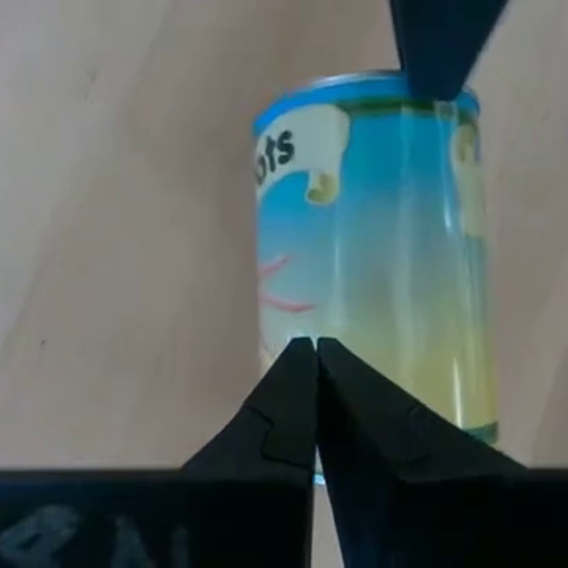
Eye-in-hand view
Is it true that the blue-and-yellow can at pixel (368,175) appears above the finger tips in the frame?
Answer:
Yes.
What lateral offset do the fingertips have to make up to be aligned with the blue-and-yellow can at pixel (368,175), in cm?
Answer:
1.4 cm to the right.
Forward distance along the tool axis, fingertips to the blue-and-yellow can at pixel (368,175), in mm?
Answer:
24 mm.
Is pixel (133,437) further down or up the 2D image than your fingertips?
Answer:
Down.
